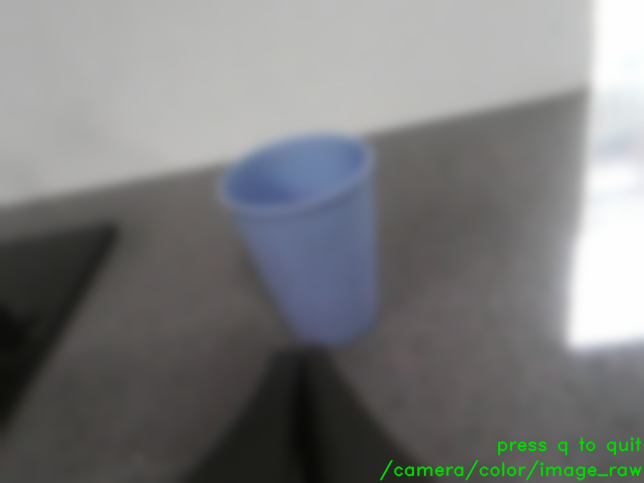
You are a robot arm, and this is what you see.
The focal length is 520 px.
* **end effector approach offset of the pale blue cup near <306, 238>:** 13.7 centimetres
